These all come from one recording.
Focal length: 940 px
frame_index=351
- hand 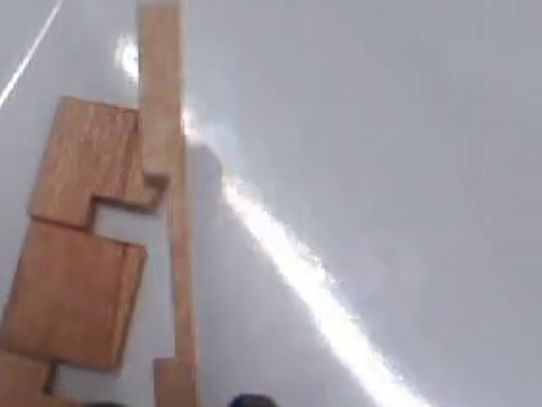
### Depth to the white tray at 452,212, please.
around 18.5 cm

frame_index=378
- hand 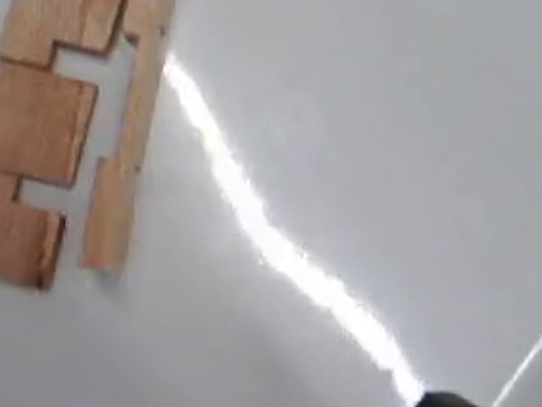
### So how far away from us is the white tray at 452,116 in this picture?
around 22.6 cm

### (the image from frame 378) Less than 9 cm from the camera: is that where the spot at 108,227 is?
no

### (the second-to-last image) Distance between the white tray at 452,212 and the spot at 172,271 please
around 5.4 cm

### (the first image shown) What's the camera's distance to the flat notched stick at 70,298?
around 17.6 cm

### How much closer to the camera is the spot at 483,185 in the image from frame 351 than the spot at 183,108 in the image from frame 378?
3.5 cm

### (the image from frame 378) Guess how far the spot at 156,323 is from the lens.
around 21.6 cm

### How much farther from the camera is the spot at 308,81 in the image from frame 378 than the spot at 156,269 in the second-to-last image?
4.3 cm

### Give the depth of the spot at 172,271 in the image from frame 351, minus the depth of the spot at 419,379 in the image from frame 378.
-4.3 cm

